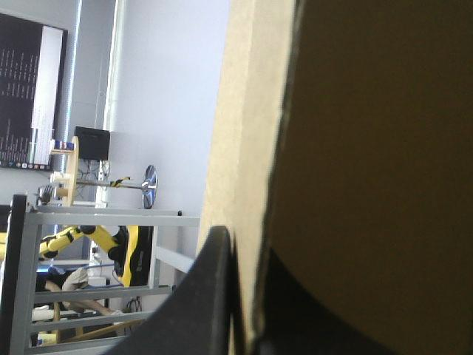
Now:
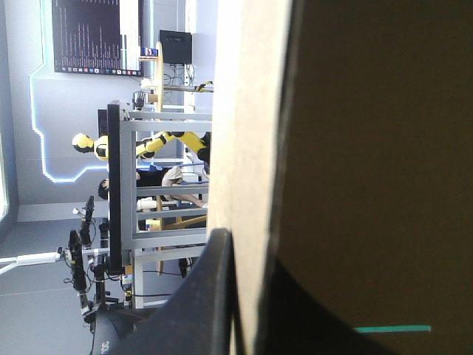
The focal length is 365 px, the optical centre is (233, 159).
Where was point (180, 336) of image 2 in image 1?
on the gripper
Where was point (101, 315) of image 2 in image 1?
out of view
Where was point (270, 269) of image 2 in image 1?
on the gripper
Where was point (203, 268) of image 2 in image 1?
on the gripper
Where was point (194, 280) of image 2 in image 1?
on the gripper
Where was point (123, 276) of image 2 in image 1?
out of view
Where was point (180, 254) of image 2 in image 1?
out of view
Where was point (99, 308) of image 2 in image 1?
out of view
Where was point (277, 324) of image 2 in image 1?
on the gripper
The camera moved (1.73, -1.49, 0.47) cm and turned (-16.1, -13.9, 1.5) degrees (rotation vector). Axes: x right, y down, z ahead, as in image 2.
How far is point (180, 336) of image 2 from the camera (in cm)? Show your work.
Match in image 1: it moves with the camera, so can't triangulate
Depth by eye ≈ 6.4 cm
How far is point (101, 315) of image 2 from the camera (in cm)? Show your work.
Match in image 1: out of view, so can't triangulate
Depth by eye ≈ 60.2 cm
